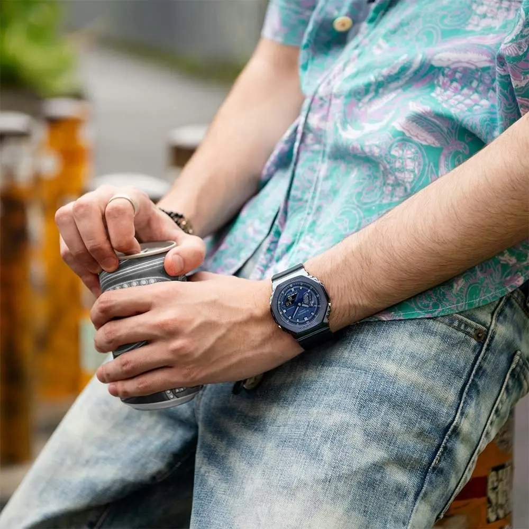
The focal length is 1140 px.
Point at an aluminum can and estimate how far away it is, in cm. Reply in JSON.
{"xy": [140, 277], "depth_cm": 78.7}
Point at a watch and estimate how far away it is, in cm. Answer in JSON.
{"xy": [300, 306], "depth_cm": 77.0}
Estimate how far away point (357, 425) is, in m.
0.750
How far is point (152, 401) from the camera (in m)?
0.791
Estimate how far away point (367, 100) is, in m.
0.829
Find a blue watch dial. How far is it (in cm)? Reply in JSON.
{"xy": [298, 303], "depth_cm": 77.1}
